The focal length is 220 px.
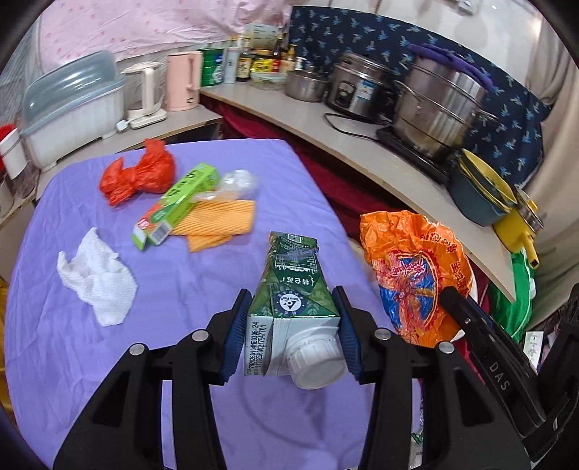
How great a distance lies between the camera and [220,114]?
2.523 ft

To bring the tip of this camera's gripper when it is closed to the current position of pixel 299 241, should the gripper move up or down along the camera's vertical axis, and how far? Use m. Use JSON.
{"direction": "up", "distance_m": 0.030}

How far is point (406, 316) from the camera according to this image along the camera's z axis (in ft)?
0.49

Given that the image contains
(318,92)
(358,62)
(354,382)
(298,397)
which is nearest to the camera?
(298,397)

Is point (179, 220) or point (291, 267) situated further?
point (179, 220)

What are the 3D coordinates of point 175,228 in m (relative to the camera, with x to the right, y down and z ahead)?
(-0.171, -0.009, 0.301)

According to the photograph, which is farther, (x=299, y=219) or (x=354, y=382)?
(x=299, y=219)

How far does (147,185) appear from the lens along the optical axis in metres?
0.32

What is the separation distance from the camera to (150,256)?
27.4 centimetres

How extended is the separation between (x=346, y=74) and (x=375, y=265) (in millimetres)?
809

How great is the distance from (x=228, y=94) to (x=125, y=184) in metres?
0.63

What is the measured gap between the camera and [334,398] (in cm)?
21.2

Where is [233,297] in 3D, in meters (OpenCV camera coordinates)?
(-0.072, 0.080, 0.272)

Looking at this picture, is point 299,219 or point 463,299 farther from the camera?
point 299,219

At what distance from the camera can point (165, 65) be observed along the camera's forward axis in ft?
1.84

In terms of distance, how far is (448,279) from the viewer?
15.1cm

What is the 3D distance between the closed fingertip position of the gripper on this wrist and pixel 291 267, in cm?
1.6

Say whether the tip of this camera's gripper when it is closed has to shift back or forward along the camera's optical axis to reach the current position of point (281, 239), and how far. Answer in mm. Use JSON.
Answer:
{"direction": "forward", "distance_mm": 35}

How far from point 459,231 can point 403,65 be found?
0.76 metres

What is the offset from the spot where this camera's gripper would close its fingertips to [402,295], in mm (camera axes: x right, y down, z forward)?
(86, 12, 20)

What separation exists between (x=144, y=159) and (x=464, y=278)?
0.47 meters

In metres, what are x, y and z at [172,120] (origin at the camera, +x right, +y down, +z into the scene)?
(-0.415, -0.404, 0.629)

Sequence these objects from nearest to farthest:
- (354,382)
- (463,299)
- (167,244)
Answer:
1. (463,299)
2. (354,382)
3. (167,244)

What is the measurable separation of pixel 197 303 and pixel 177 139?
602 mm

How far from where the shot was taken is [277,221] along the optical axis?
0.38 metres

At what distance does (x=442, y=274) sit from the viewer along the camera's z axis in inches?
6.04

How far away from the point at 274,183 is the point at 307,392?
372 millimetres
